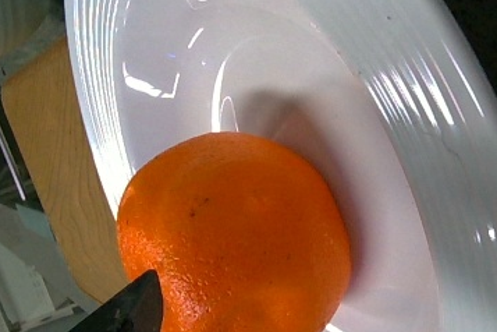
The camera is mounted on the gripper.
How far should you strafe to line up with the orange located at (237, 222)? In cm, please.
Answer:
Left 3.2 centimeters.
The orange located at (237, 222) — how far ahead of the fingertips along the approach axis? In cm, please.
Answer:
4.0 centimeters.
